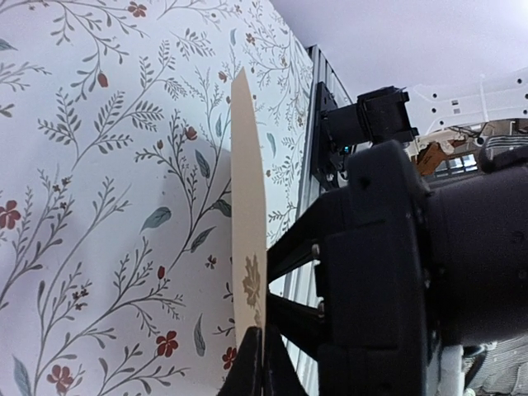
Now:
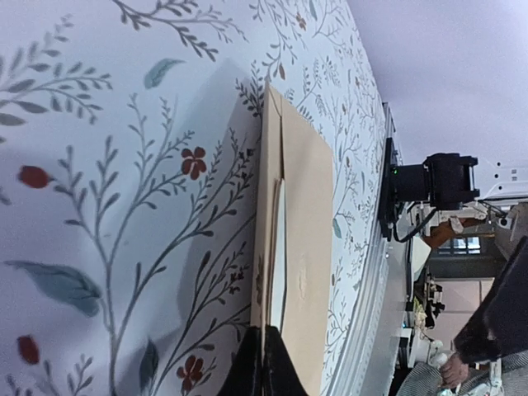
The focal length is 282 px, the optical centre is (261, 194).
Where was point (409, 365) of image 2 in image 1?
hidden
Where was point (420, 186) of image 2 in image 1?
[355, 128]
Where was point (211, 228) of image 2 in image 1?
[38, 262]
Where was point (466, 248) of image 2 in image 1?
[463, 167]
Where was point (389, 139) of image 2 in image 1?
[320, 84]
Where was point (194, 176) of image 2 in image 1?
[10, 226]
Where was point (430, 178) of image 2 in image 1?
[365, 117]
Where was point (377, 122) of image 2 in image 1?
[296, 71]
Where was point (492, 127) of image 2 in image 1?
[439, 45]
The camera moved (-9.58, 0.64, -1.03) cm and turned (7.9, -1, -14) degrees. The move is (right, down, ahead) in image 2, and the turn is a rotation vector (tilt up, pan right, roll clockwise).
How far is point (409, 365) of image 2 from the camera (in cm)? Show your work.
Match in image 1: hidden, so can't triangulate
Depth: about 73.8 cm
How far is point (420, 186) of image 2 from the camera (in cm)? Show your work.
Match in image 1: (355, 128)
Lens distortion: too large to triangulate
Depth: about 39.5 cm
